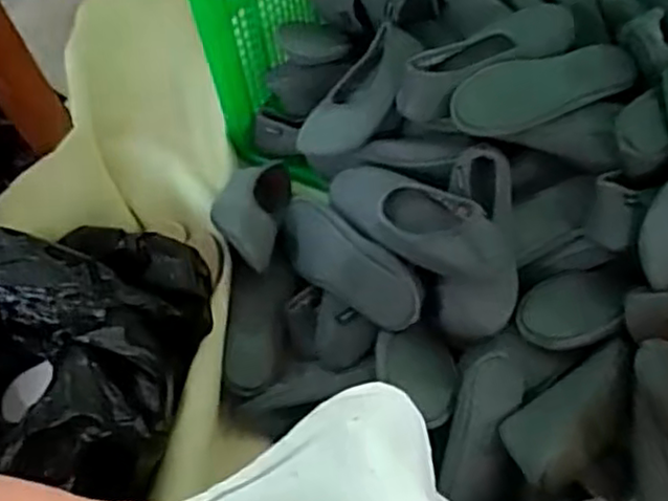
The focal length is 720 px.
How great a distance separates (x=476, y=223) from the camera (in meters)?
0.818

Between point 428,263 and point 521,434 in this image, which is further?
point 428,263

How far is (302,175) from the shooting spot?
3.523 feet

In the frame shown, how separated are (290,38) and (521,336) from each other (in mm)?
523

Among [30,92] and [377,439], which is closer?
[377,439]

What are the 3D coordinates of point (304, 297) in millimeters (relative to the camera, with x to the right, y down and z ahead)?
(-37, 59, 907)

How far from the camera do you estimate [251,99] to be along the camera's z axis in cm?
100.8

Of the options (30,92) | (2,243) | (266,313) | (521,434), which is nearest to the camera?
(2,243)

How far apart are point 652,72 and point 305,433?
2.224ft

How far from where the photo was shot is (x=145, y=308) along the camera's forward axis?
768 millimetres

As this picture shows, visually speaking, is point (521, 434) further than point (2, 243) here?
Yes

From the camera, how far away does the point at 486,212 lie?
81.7 cm

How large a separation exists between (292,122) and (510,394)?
51.4 centimetres

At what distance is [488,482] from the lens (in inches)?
29.11

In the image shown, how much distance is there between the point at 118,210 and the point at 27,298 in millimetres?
415

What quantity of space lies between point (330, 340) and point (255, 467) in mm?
428

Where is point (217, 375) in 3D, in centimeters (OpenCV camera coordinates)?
(-13.7, 14.7, 84.9)

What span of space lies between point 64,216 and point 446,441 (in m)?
0.630

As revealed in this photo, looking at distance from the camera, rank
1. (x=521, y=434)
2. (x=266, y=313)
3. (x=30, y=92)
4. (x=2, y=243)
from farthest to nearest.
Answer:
(x=266, y=313) > (x=30, y=92) > (x=521, y=434) > (x=2, y=243)

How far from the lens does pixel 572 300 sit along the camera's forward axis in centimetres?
83.8

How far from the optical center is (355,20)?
1035mm

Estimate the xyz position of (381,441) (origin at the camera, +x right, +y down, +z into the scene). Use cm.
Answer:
(2.9, 11.5, 43.0)

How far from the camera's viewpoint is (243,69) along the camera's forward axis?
0.961m
